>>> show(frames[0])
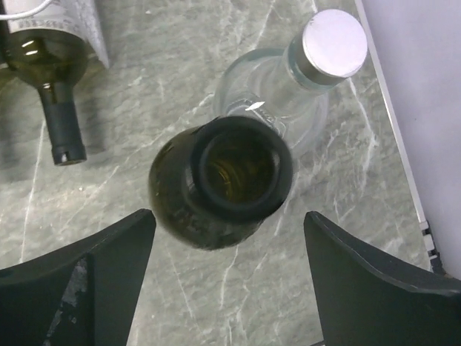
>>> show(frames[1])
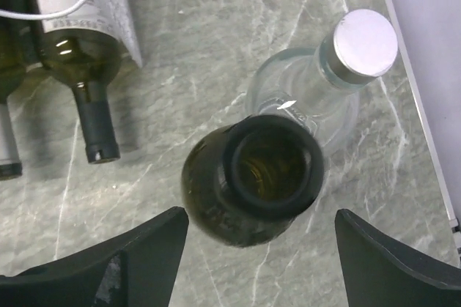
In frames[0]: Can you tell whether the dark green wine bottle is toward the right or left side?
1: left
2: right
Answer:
1
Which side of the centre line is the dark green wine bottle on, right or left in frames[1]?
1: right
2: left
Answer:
2
